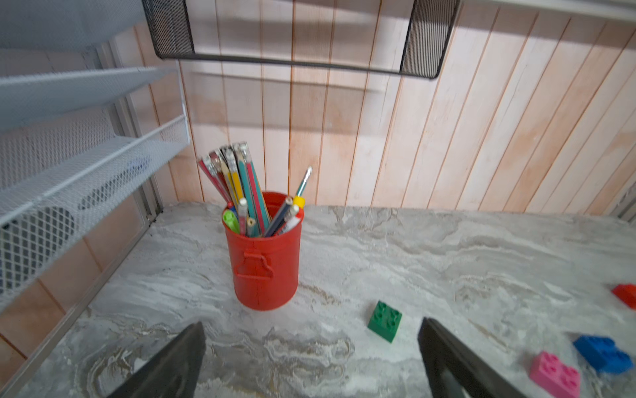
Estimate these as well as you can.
Q: How far does the dark green brick near (385,318) sit from the gripper fingertips?
A: 21.1 cm.
Q: Tell me the along-axis distance from the gripper's tips to the pink brick near (557,377).
A: 6.9 cm.
Q: Relative to the gripper's current aim, how far over and up or down is the pink brick near (557,377)?
A: Right 25.8 cm, then down 17.0 cm.
